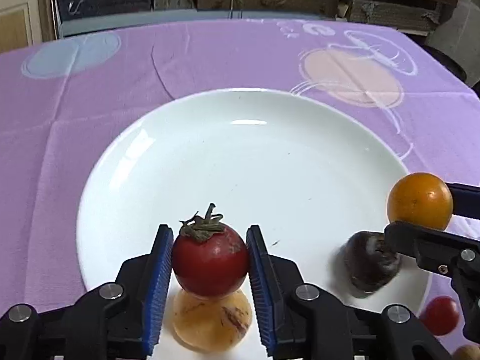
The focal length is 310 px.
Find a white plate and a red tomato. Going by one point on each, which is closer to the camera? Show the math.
White plate: pixel (282, 161), depth ≈ 26.6 cm
Red tomato: pixel (209, 254), depth ≈ 10.6 cm
Comparison: 10.6 < 26.6
Closer to the camera: red tomato
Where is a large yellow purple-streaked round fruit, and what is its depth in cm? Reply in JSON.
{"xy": [209, 326], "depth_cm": 13.8}
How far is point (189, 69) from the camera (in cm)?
38.4
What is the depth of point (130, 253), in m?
0.20
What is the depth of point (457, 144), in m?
0.30
